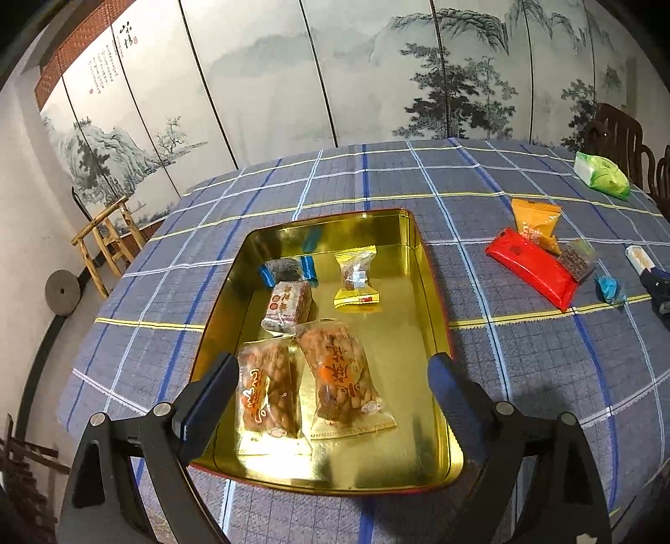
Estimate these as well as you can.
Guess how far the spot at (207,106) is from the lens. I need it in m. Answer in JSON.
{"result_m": 0.869}
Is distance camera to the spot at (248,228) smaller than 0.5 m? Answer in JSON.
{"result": true}
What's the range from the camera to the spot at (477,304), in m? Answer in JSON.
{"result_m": 0.209}
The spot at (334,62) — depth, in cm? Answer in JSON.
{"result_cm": 73.6}
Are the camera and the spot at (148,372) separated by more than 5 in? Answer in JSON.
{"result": true}
